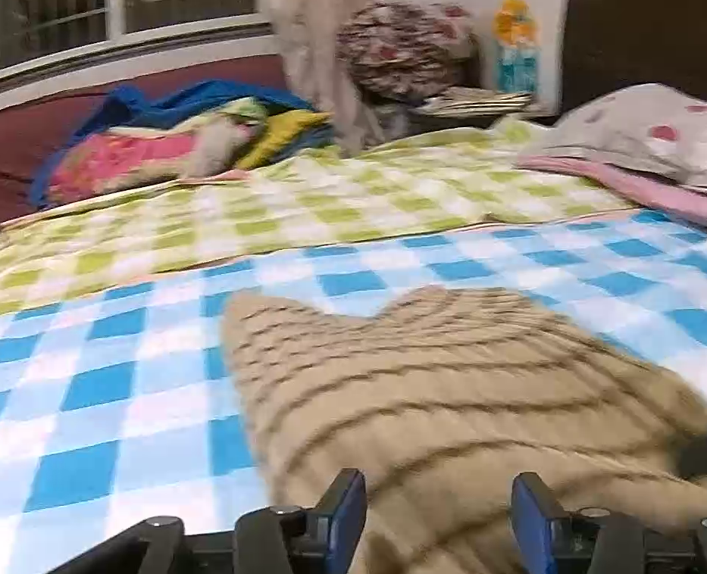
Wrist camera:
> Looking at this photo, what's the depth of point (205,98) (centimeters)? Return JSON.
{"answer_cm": 194.3}
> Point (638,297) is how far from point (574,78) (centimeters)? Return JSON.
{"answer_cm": 123.4}
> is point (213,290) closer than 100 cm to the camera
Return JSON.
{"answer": true}
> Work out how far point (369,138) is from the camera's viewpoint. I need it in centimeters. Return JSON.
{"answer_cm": 213.4}
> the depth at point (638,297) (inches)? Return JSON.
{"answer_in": 17.2}
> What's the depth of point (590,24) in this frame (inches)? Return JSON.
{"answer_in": 53.5}
